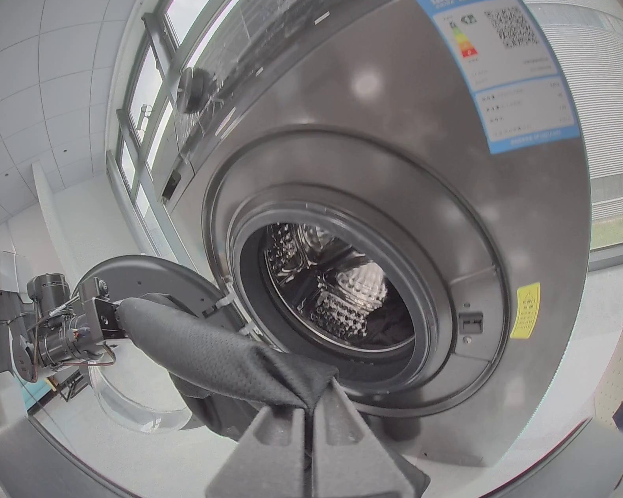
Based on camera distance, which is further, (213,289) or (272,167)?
(213,289)

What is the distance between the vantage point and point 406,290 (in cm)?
17.0

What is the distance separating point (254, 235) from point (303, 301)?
318 mm

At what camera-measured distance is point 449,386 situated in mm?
188

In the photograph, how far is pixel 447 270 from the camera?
14.7 cm

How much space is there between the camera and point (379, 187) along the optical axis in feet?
0.493

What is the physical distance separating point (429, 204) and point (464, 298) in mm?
86

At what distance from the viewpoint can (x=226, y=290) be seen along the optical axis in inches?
15.67

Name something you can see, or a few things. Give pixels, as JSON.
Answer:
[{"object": "cloth", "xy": [224, 359]}]

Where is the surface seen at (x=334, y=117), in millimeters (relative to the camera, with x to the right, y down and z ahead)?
(17, -97, 135)

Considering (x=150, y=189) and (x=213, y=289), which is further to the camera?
(x=150, y=189)

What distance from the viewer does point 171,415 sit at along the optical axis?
12.74 inches

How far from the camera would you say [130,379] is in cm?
30.2

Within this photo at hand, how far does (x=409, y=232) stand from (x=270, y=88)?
0.544 ft

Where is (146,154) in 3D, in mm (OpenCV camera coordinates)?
(-1980, -1181, 1910)

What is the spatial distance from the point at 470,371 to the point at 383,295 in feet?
1.274

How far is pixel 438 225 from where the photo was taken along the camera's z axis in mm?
136

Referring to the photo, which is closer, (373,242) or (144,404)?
(373,242)
